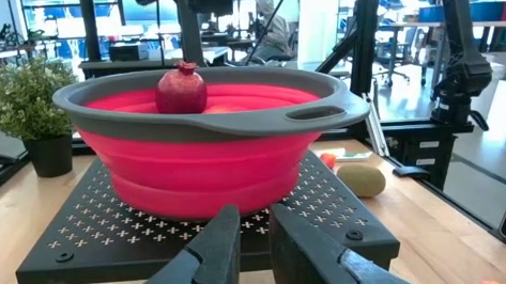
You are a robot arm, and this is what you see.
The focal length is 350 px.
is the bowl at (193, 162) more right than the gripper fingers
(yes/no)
no
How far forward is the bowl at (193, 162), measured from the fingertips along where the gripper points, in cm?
about 7.5 centimeters
